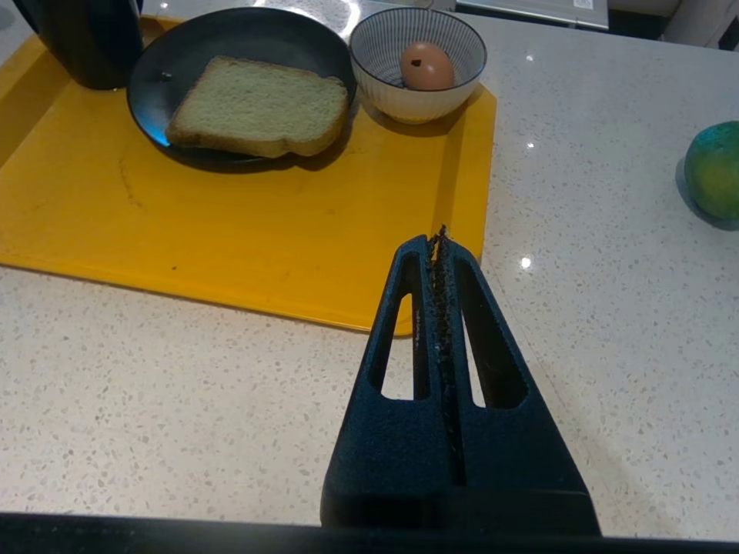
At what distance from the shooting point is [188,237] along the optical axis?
37.9cm

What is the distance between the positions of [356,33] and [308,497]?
1.184 feet

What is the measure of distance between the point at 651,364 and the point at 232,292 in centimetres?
29.7

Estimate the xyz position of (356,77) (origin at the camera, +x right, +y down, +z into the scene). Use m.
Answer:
(-0.010, -0.167, 0.411)

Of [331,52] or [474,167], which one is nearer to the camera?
[474,167]

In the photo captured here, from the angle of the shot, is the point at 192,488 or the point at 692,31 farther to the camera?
the point at 692,31

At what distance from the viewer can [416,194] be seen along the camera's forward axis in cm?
40.4

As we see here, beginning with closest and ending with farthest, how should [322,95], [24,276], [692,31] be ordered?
[24,276]
[322,95]
[692,31]

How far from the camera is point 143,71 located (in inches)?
17.67

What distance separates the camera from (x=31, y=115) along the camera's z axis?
0.436 metres

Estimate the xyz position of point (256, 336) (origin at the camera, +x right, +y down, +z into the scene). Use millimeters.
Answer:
(-77, 40, 338)

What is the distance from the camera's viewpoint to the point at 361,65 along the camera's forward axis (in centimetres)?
42.2

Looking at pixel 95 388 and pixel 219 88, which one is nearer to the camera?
pixel 95 388

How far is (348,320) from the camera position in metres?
0.334

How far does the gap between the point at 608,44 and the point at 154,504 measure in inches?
23.24

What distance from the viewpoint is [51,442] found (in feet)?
0.986

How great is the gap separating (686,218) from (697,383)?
149 millimetres

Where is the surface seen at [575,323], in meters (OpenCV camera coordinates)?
(0.147, 0.033, 0.347)

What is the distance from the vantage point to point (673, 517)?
0.282 metres

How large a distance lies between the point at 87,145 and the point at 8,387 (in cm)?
21.4

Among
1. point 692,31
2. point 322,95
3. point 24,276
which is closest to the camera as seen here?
point 24,276

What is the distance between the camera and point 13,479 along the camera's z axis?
0.950 ft

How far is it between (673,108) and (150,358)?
0.516 m
